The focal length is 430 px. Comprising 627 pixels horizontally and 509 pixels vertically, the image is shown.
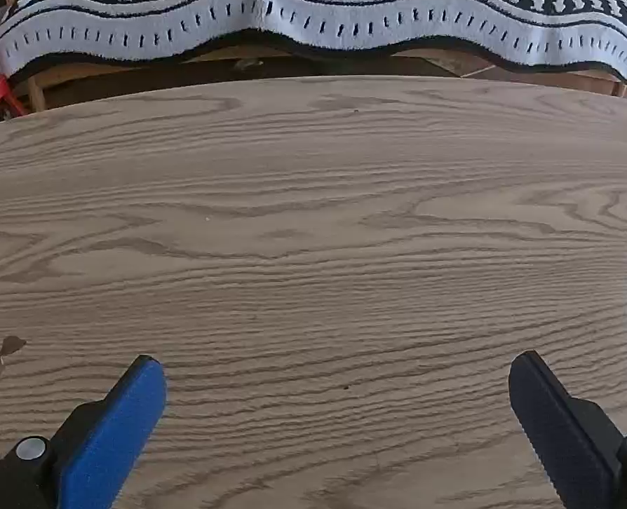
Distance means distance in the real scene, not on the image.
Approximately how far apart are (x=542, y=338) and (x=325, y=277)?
0.13 meters

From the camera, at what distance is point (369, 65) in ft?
2.78

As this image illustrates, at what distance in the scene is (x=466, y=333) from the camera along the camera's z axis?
0.723 ft

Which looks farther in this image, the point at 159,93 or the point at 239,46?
the point at 239,46

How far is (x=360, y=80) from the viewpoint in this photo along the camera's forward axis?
39.9cm

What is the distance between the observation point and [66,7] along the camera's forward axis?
0.67m

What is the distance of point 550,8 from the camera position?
0.74 metres

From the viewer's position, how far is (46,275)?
0.24m

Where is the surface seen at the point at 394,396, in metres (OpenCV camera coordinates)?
(0.038, 0.068, 0.198)

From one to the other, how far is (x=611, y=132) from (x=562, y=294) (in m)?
0.26

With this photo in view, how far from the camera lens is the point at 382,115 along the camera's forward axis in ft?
1.17

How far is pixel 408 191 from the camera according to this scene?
29.3 cm

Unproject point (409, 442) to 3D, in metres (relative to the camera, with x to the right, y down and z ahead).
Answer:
(0.043, 0.087, 0.183)

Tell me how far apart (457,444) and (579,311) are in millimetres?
118

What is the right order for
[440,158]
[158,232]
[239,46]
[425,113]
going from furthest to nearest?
[239,46] → [425,113] → [440,158] → [158,232]

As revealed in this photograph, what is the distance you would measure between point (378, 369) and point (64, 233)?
0.731ft

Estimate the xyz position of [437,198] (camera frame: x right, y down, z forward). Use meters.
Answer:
(0.085, -0.038, 0.289)

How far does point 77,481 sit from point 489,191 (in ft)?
0.99

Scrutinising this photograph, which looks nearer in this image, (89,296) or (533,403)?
(533,403)

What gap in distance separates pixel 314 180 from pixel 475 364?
165 millimetres

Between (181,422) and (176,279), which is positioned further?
(176,279)

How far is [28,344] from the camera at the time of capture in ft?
0.68

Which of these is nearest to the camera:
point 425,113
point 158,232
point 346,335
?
point 346,335
